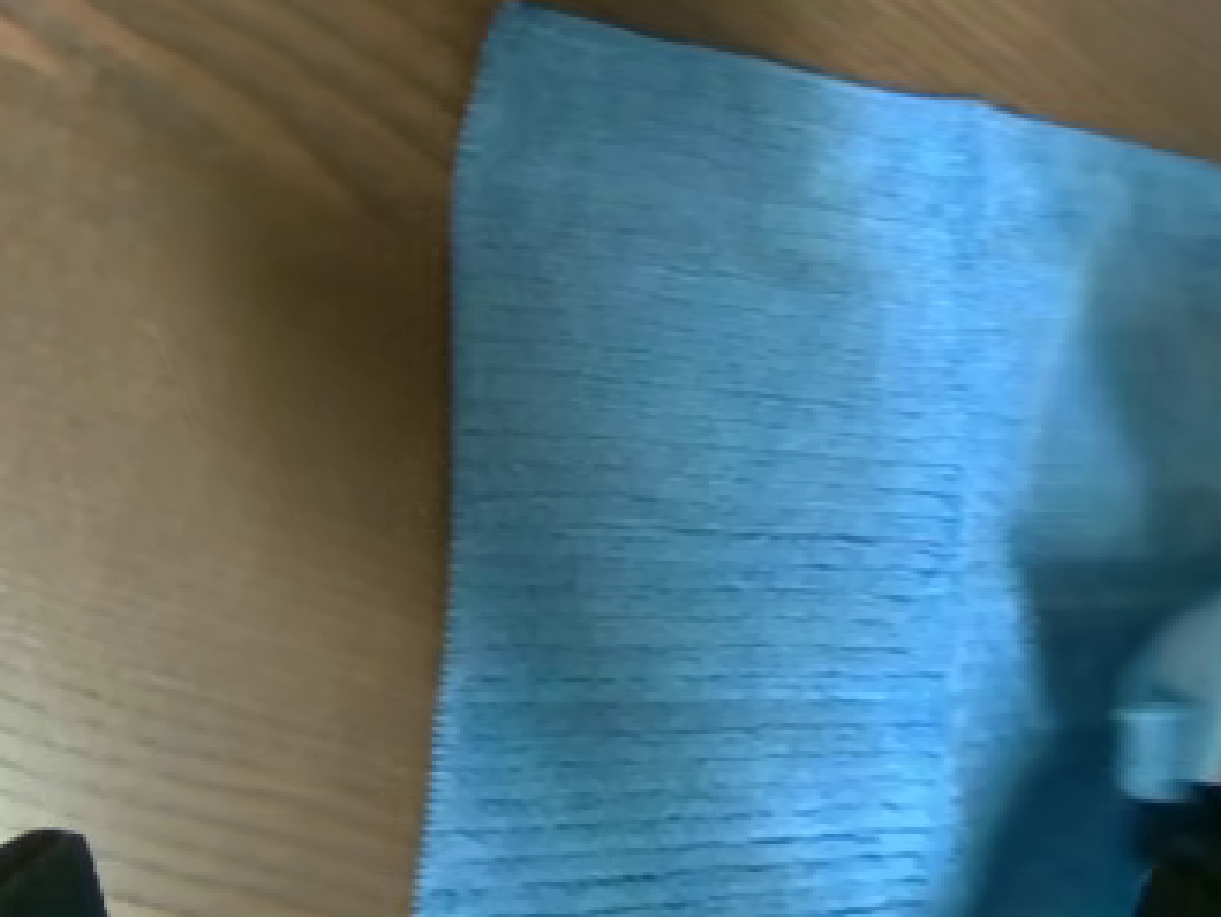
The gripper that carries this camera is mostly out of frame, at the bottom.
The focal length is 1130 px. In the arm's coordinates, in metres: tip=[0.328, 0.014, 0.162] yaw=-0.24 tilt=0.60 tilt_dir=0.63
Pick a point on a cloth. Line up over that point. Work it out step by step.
Cloth: at (887, 337)
Where the gripper would land: (292, 637)
Gap right in the picture ≈ 0.160 m
Gap up in the picture ≈ 0.076 m
Picture right, in the arm's axes = (cos(yaw), sin(yaw)) = (cos(-0.24), sin(-0.24)) = (0.971, -0.238)
Picture up, in the arm's axes = (-sin(yaw), cos(yaw)) = (0.238, 0.971)
Move = gap right × picture right + gap up × picture up = 0.160 × (0.971, -0.238) + 0.076 × (0.238, 0.971) = (0.173, 0.036) m
New position = tip + move = (0.328, 0.014) + (0.173, 0.036) = (0.501, 0.050) m
Distance to move = √(0.173² + 0.036²) = 0.177 m
Lined up before the move (within 0.02 m)? 0.177 ≥ 0.02, so no
